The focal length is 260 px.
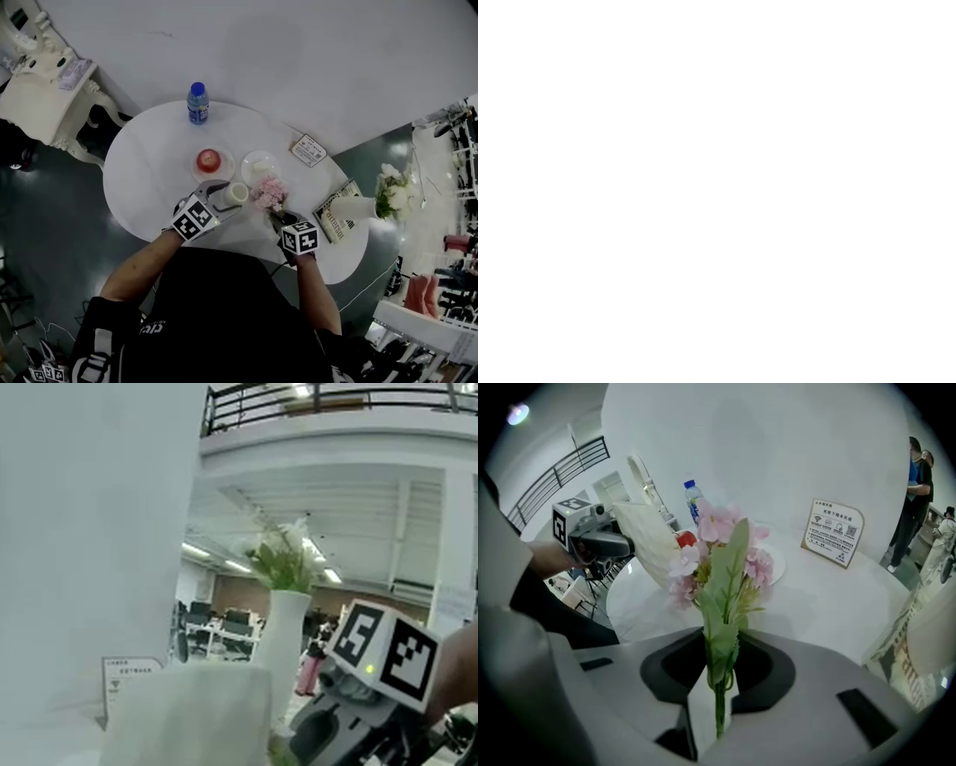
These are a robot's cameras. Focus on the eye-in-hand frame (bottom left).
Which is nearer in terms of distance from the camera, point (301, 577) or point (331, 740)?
point (331, 740)

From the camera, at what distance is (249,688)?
10.0 cm

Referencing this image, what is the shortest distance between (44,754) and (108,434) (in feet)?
1.752

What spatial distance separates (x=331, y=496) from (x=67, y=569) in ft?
11.534

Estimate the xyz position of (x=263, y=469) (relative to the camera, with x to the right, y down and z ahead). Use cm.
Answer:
(26.4, -106.3, 277.2)

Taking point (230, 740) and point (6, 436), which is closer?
point (230, 740)

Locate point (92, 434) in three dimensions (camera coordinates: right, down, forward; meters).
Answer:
(-0.231, -0.258, 0.409)

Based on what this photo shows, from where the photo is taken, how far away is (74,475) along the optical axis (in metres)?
0.382

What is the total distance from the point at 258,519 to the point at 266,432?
155.7 cm

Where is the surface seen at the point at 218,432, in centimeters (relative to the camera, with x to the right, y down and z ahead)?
(-18.9, -173.9, 323.8)

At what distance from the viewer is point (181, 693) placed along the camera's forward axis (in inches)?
3.56

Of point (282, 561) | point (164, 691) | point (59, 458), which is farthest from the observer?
point (282, 561)

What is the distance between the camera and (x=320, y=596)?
5.701 meters

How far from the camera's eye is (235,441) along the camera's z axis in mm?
2876

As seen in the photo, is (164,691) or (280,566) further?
(280,566)

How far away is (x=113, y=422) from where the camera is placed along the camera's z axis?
17.55 inches

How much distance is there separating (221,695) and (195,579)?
468.6cm

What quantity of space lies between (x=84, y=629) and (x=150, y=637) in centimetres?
17.0

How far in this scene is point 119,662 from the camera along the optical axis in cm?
37.8

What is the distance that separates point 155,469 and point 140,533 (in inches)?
5.72

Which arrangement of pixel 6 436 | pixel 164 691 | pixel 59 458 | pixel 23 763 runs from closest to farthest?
pixel 164 691, pixel 23 763, pixel 6 436, pixel 59 458

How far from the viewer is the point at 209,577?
495.8cm

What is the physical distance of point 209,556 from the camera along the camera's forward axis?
4656mm
